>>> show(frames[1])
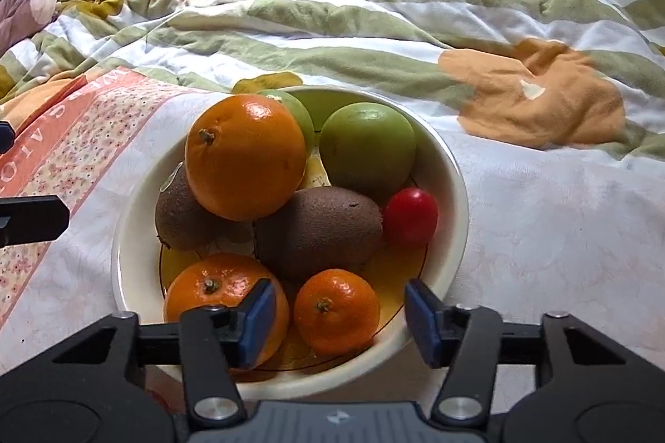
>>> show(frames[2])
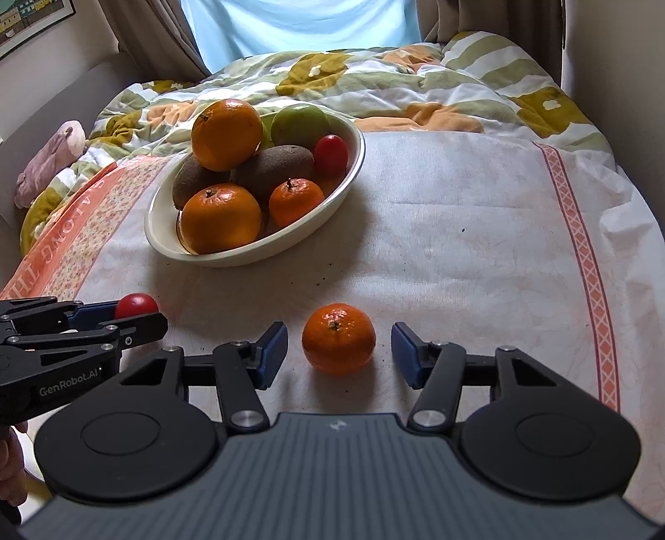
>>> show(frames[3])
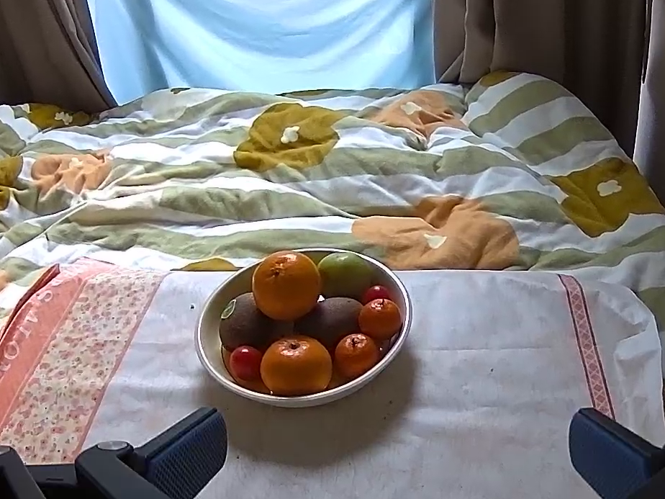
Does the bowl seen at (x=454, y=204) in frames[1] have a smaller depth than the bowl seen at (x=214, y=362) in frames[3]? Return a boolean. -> True
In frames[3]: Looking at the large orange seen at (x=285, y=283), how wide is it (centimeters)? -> 6.2 centimetres
